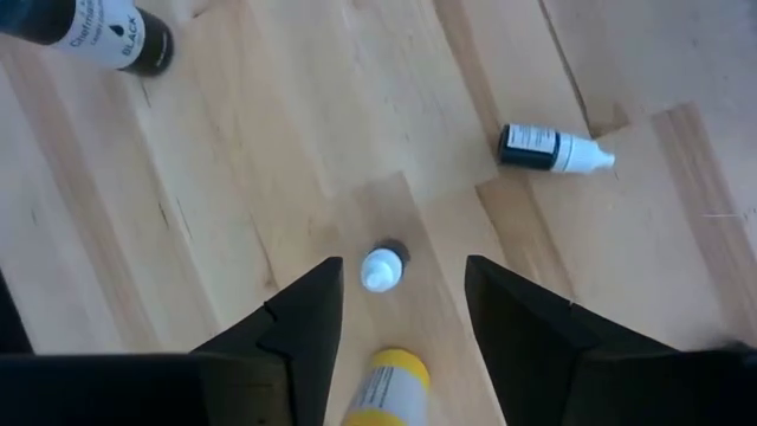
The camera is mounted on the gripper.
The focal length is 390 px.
[INFO] finger-to-white cap at (381, 271) gap: 5 cm
[INFO] axial distance tip to the yellow-capped bottle at (385, 391): 3 cm
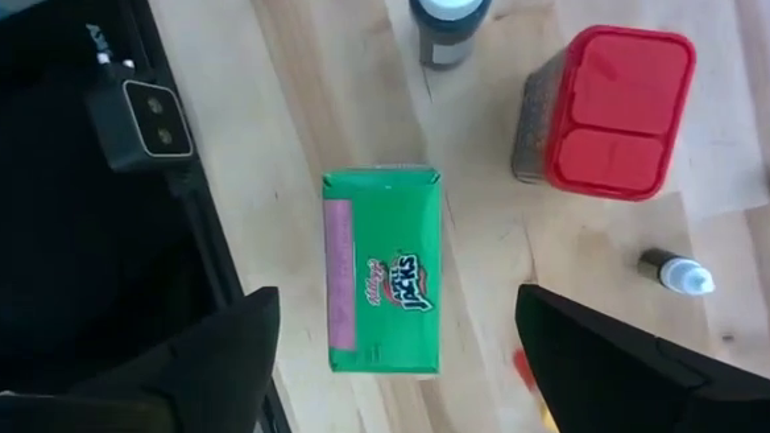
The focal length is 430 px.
[INFO] finger-to-small dropper bottle at (677, 272) gap: 19 cm
[INFO] axial distance tip to the red-lidded tin at (604, 111): 8 cm
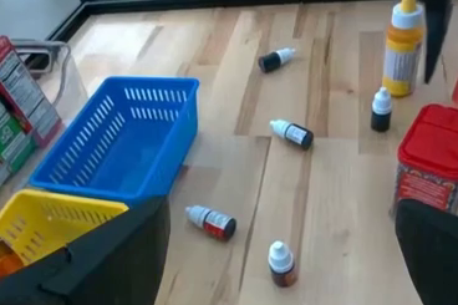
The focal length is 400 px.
[INFO] finger-to-yellow bottle at (405, 40) gap: 33 cm
